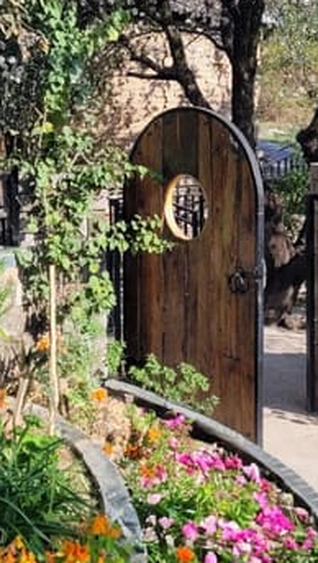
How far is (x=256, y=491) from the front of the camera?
4.95 m

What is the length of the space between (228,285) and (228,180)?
2.10 feet

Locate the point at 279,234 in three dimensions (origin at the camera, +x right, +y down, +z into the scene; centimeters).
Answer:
(139, -55, 1158)

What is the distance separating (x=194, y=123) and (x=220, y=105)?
9346mm

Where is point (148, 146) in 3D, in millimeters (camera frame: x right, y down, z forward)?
(-73, -928, 6804)

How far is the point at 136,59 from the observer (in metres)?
10.7

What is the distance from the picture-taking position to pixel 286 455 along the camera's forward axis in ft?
21.9

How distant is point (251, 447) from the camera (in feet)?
18.0

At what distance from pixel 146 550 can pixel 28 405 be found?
1607mm

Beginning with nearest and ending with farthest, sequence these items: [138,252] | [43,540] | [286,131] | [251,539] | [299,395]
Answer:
[43,540]
[251,539]
[138,252]
[299,395]
[286,131]

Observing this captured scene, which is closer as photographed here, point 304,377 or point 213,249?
point 213,249

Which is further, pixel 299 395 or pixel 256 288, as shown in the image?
pixel 299 395

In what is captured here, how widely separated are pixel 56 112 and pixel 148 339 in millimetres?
2155

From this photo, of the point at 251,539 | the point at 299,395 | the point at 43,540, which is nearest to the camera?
the point at 43,540

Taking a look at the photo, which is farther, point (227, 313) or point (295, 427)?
point (295, 427)

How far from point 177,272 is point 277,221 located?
510cm

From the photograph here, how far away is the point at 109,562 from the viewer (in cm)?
329

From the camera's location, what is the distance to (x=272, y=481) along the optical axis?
17.0ft

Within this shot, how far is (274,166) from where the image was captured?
14434mm

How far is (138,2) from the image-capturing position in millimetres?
10238

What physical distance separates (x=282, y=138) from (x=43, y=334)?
17.5 metres

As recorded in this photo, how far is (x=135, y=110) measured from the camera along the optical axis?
15091 mm

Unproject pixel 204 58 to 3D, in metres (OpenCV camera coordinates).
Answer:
(0.71, -3.53, 15.49)
